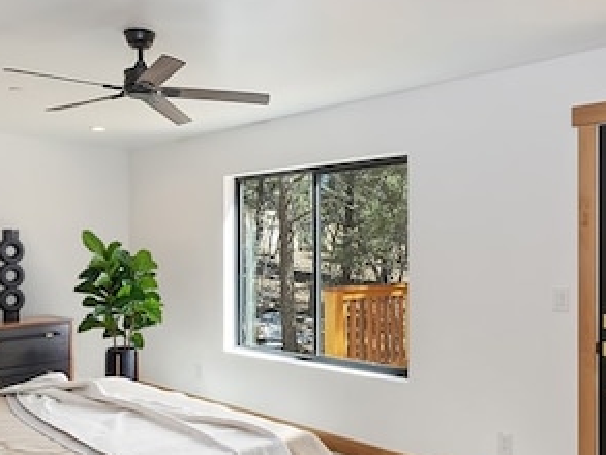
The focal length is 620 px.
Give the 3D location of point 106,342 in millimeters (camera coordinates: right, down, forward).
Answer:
(-1851, 1084, 5750)

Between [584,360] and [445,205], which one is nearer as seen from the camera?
[584,360]

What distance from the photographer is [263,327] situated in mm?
5087

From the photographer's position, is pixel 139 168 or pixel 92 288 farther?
pixel 139 168

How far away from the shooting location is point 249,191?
5.21 m

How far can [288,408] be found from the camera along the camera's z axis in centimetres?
454

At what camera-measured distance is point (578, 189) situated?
3.19 metres

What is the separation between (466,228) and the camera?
363cm

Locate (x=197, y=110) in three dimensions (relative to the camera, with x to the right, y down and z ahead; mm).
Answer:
(-750, -817, 4430)

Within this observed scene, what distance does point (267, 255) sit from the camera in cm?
509

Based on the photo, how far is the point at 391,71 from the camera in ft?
11.5

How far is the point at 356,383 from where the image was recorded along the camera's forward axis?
412cm

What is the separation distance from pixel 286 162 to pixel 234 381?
1800 millimetres

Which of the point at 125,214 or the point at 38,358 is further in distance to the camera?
the point at 125,214

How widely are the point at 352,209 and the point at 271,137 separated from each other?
2.80 ft

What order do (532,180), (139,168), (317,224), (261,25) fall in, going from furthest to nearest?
(139,168), (317,224), (532,180), (261,25)

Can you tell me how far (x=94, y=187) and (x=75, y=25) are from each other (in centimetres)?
322

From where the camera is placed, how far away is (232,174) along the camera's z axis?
508 cm

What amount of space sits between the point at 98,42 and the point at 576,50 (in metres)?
2.33

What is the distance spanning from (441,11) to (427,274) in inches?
65.3

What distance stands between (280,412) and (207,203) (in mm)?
1838

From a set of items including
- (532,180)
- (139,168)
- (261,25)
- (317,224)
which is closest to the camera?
(261,25)

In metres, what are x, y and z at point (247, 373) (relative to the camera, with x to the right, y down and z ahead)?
(-0.45, 1.16, 4.85)
